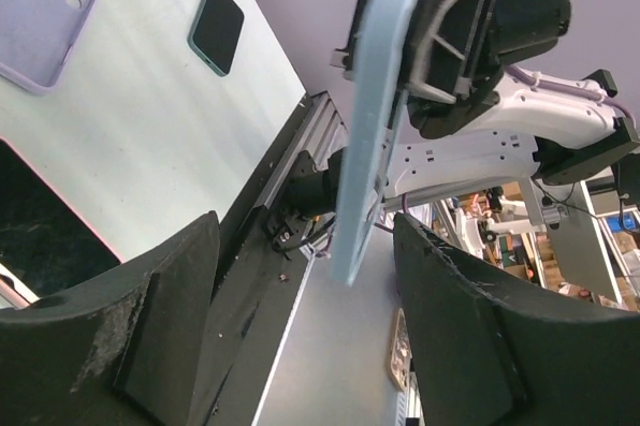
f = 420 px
Question for the scene: gripper goes 30 cm ahead in its facing direction — is the lilac case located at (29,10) still beyond it? True or false?

false

Could you work out how far sideways the hand needs to shift to line up with the lilac case? [cm] Round it.

left: 24

